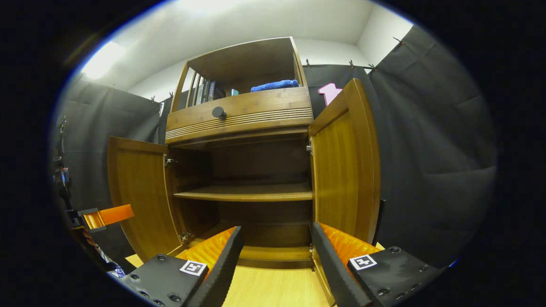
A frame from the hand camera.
The distance between the lens and the shoe cabinet at pixel (245, 131) is 0.479m.
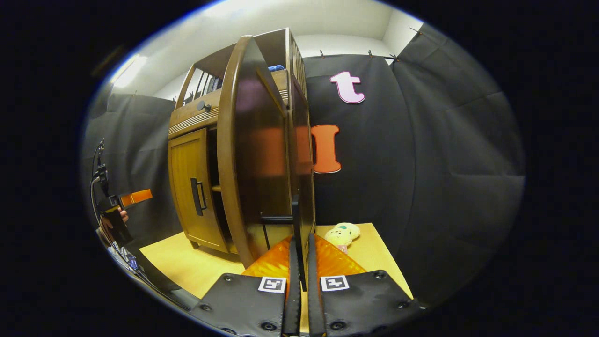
The distance between the lens and the small plush toy at pixel (344, 232) is 0.625m.
